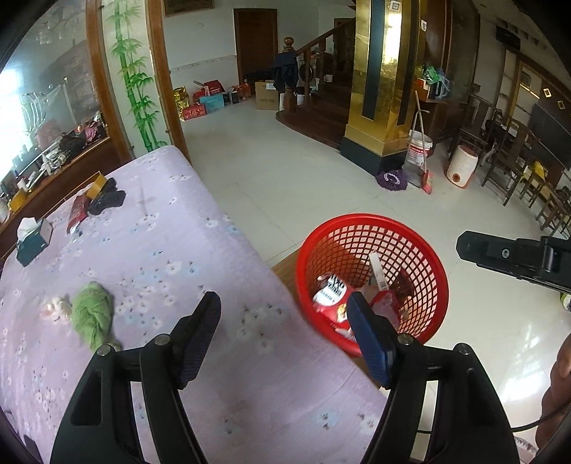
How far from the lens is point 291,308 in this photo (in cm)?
25.0

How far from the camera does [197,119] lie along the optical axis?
3.123 metres

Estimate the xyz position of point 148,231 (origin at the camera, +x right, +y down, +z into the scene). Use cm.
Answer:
(-25.0, -1.2, 35.0)

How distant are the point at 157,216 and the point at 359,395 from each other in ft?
1.422

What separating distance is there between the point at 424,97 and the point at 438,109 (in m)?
0.491

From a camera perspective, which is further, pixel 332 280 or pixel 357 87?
pixel 357 87

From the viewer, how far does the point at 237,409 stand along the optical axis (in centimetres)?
17.2

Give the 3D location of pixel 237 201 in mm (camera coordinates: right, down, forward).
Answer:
(-345, -266, 1591)

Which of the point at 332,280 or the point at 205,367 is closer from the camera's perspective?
the point at 205,367

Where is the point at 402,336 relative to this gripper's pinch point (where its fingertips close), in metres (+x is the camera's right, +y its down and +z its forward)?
(0.049, 0.006, -0.056)

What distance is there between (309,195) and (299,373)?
1.496 metres

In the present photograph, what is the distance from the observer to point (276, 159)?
200.1cm

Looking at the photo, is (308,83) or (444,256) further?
(308,83)

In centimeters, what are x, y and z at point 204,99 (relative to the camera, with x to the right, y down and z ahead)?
(-142.2, -247.0, 317.0)

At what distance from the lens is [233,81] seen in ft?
11.587

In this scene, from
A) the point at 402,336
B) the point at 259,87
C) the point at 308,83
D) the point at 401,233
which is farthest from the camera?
the point at 259,87

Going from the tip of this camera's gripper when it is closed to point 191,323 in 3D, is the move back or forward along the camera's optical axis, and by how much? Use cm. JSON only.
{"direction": "back", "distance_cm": 4.6}

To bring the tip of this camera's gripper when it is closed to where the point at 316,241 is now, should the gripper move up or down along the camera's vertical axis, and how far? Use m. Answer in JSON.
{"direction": "up", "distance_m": 0.030}

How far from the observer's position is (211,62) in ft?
9.907

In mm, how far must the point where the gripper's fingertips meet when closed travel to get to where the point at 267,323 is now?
124

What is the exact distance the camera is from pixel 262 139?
232.3 centimetres

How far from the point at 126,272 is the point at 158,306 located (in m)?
0.102

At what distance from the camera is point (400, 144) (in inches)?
65.55

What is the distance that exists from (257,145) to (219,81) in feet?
8.283

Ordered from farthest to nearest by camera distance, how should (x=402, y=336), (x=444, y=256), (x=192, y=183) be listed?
(x=444, y=256) → (x=192, y=183) → (x=402, y=336)

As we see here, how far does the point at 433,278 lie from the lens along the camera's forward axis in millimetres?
255

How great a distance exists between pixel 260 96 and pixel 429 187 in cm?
279.0
